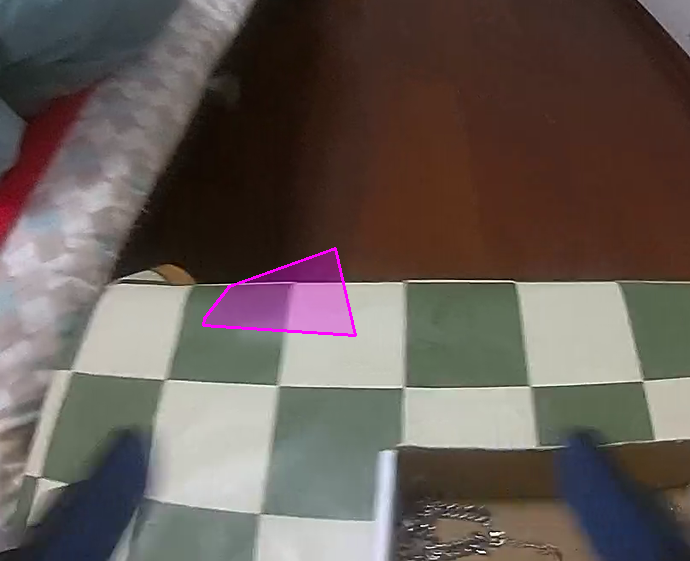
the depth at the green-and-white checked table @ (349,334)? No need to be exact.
33 centimetres
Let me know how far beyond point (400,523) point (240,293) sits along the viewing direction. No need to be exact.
12 centimetres
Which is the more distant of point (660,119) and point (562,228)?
Point (660,119)
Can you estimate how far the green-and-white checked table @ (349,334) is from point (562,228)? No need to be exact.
79 centimetres
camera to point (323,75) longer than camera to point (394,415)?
Yes
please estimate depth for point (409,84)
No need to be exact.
134 centimetres
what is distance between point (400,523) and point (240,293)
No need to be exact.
19 centimetres
